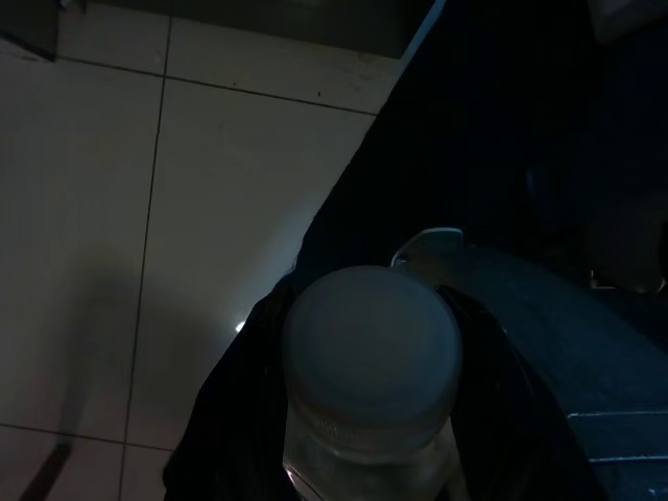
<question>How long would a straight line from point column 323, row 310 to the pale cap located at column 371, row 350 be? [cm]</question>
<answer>1.3 centimetres</answer>
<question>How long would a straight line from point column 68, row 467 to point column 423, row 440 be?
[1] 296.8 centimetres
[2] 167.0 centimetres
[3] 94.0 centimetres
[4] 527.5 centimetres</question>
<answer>[3]</answer>
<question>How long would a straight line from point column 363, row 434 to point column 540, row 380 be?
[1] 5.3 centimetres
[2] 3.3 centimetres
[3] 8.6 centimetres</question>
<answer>[2]</answer>
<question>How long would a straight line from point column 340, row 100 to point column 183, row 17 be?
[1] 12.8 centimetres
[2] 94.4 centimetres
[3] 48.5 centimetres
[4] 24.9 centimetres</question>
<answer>[4]</answer>
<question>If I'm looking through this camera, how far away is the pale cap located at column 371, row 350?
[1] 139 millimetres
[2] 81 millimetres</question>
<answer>[2]</answer>
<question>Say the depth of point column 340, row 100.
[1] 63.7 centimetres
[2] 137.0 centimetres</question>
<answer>[1]</answer>
